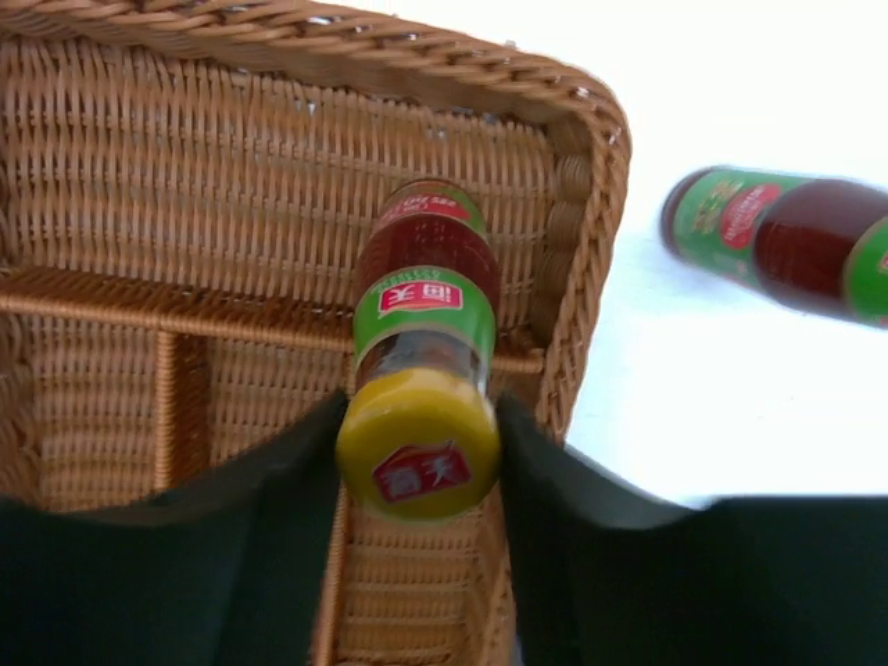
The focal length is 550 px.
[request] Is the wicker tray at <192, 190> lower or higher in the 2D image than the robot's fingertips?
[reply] higher
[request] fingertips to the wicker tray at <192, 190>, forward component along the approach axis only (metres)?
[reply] 0.140
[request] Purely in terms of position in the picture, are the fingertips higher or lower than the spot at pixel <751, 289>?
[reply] lower
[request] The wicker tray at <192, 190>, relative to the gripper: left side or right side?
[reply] left
